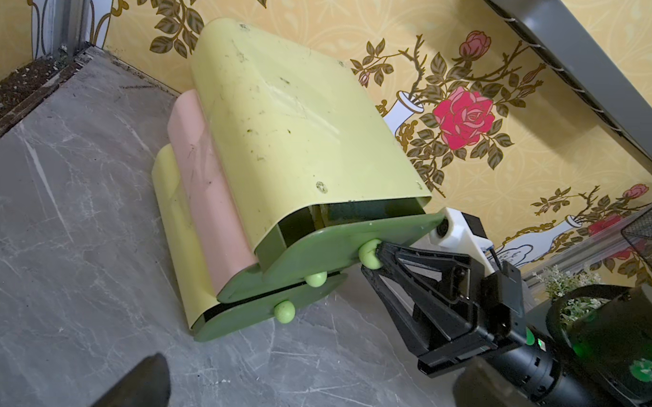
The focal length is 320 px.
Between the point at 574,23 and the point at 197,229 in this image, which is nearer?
the point at 197,229

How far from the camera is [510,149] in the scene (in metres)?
0.675

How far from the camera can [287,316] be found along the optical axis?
0.359m

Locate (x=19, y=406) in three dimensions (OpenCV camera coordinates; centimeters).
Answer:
(-23.2, 14.4, 23.0)

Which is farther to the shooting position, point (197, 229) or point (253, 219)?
point (197, 229)

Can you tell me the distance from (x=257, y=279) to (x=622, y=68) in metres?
0.696

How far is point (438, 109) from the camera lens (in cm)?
60.7

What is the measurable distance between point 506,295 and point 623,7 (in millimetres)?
546

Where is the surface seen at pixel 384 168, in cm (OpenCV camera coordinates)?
(5.2, -3.1, 29.4)

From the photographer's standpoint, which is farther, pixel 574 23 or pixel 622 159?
pixel 622 159

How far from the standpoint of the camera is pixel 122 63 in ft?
1.654

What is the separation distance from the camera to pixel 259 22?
1.608 feet

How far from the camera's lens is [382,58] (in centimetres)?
53.9

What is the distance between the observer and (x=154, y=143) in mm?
444

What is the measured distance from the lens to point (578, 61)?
39.1 cm

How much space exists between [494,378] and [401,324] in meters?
0.177

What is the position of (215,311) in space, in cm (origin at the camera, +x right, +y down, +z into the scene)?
(-10.3, 9.2, 29.0)

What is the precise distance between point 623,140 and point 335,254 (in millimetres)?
713

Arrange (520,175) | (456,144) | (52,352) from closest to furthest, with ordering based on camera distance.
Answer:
(52,352) < (456,144) < (520,175)

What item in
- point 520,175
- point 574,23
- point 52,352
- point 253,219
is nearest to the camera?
point 253,219

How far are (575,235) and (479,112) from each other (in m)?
0.488

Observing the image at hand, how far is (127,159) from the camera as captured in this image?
403mm

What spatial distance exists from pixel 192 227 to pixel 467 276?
0.254 m
